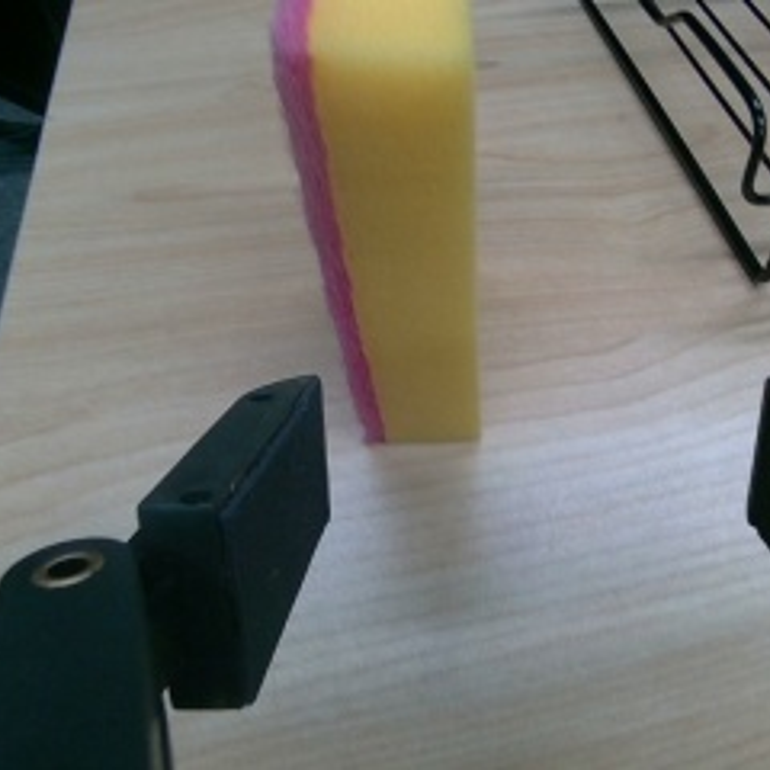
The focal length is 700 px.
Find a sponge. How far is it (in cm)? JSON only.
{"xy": [373, 56], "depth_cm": 10.0}
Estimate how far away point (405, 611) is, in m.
0.162
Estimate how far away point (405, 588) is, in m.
0.165
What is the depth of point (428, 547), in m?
0.171
